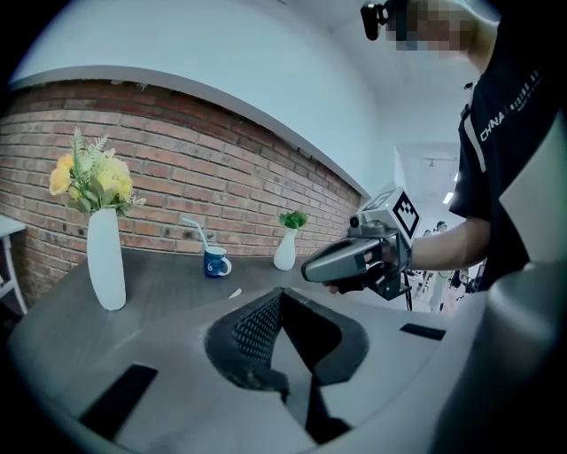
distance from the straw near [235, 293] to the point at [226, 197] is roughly 0.427 m
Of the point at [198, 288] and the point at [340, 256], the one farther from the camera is the point at [198, 288].
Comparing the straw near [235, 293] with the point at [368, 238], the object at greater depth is the straw near [235, 293].
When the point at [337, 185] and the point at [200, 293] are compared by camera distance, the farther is the point at [337, 185].
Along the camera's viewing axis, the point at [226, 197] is 0.592 m out.
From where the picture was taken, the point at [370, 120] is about 1.137 m away.
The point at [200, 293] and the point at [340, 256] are 0.375 m apart.
